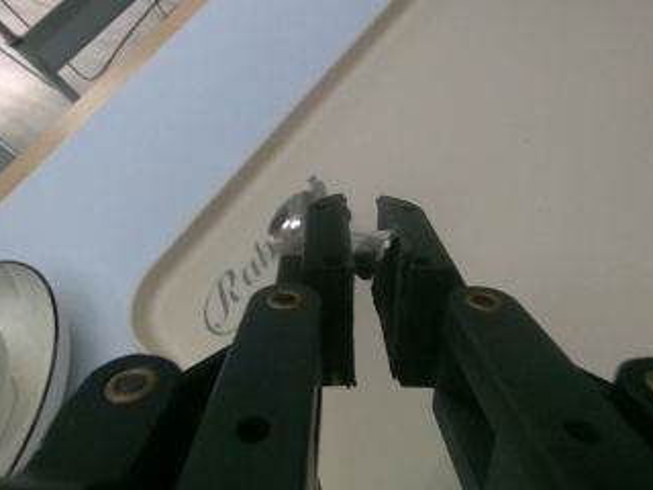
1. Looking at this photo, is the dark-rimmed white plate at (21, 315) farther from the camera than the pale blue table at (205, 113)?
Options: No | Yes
No
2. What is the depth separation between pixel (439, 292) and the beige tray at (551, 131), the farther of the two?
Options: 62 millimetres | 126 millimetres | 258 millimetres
126 millimetres
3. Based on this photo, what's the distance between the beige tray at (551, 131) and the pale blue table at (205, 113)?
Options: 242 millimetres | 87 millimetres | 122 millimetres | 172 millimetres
242 millimetres
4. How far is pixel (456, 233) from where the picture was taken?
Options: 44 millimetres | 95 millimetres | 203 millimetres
203 millimetres
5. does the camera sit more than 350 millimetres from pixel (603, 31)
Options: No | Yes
No
